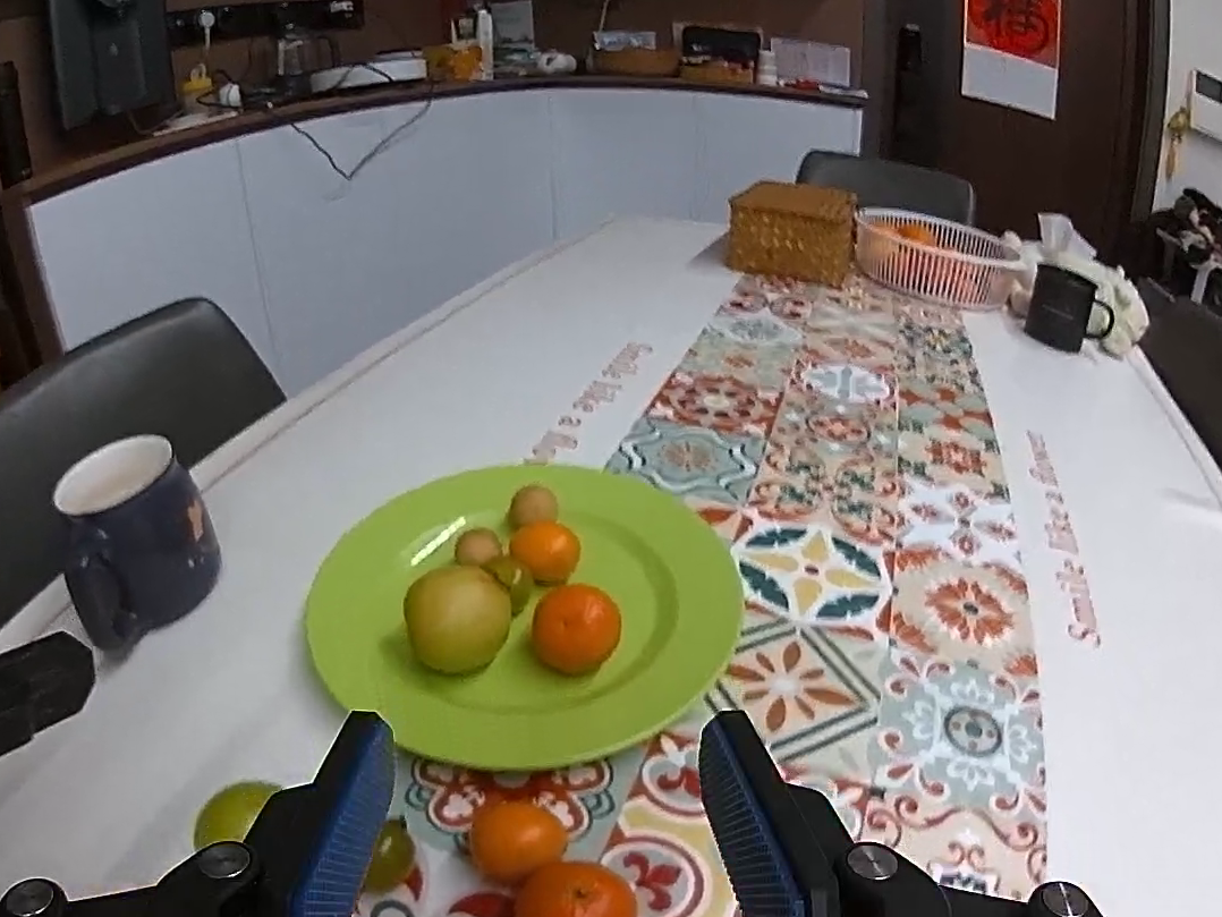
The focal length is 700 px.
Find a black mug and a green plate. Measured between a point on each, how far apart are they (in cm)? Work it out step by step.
Black mug: at (1061, 302), depth ≈ 64.4 cm
Green plate: at (652, 552), depth ≈ 38.0 cm
Offset in the image plane ≈ 63.8 cm
Depth offset = 64.4 − 38.0 = 26.4 cm
Total distance = √(offset in the image plane² + depth offset²) = √(63.8² + 26.4²) = 69.0 cm
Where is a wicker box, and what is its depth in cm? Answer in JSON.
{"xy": [797, 230], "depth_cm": 78.2}
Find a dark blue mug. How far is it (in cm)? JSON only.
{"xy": [142, 562], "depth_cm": 33.2}
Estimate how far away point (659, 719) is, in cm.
28.1
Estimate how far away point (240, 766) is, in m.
0.288
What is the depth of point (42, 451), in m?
0.430
